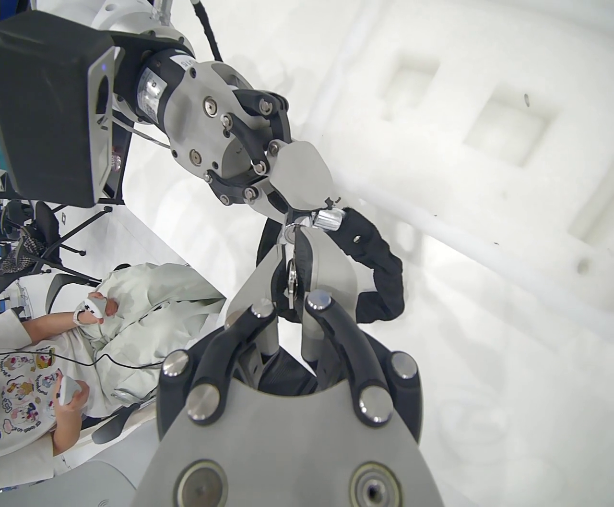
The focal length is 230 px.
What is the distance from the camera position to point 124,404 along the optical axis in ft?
2.32

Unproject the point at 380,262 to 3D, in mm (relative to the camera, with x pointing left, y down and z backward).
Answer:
(-72, 16, -200)

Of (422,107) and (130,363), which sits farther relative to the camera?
(130,363)

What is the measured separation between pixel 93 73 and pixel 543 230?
0.27 metres

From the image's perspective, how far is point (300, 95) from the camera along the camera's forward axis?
27.9cm

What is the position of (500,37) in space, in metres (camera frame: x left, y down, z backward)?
(-0.164, -0.167, -0.159)

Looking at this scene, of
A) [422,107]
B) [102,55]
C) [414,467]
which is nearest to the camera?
[414,467]

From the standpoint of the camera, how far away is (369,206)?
23.2 cm

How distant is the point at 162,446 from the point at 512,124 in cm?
27.0

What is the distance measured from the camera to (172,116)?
0.15m

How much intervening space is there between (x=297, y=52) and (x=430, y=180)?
0.768 feet

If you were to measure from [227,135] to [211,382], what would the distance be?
0.467 feet

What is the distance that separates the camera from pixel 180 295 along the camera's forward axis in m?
0.76

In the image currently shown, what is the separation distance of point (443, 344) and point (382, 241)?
133 mm

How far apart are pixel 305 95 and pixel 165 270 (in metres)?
0.73

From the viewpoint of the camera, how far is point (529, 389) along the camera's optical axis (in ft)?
0.62

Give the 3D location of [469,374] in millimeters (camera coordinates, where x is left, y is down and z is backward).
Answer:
(-172, 129, -215)

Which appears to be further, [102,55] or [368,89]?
[368,89]

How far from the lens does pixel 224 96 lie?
137mm

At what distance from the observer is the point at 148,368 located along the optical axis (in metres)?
0.70

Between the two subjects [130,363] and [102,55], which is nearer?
[102,55]

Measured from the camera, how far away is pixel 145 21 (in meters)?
0.14

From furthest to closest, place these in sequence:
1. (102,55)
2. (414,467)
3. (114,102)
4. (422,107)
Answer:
(422,107)
(114,102)
(102,55)
(414,467)
